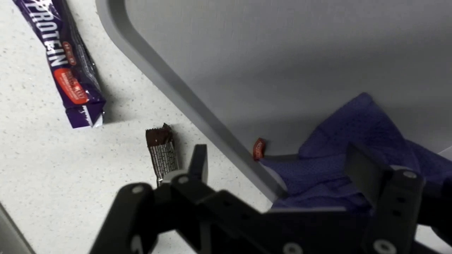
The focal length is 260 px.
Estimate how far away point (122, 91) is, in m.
0.281
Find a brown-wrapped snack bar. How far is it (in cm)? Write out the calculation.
Position in the image: (159, 136)
Edges: (151, 157), (175, 151)
Span in pixels = sqrt((175 - 151)^2 + (157 - 151)^2) = 25 px
Physical span: about 2.7 cm
Depth = focal length * physical span / span in pixels = 260 * 2.7 / 25 = 28.1 cm
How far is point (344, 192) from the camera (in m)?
0.268
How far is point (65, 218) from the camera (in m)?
0.363
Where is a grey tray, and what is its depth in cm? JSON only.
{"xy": [258, 64], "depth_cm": 26.9}
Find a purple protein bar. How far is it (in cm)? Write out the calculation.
Position in the image: (46, 13)
Edges: (49, 65), (85, 49)
Span in pixels = sqrt((85 - 49)^2 + (65 - 49)^2) = 39 px
Physical span: about 3.7 cm
Depth = focal length * physical span / span in pixels = 260 * 3.7 / 39 = 24.7 cm
